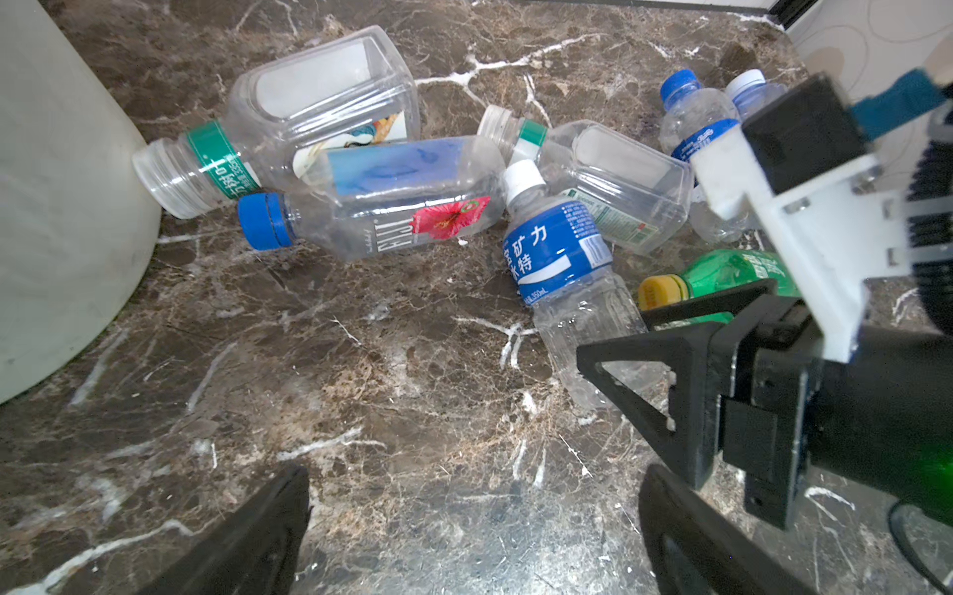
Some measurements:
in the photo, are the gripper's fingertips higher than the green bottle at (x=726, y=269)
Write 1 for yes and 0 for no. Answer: 0.
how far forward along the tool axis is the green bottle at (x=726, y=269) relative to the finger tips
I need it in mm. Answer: 170 millimetres from the fingertips.
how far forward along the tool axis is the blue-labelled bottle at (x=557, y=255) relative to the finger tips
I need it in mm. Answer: 133 millimetres from the fingertips.
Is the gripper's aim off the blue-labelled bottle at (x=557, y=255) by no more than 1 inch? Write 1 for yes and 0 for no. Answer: 0
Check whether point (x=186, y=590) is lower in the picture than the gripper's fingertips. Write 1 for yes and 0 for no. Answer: 1.
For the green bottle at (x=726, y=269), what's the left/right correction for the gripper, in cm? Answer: Around 19.5 centimetres to the right.
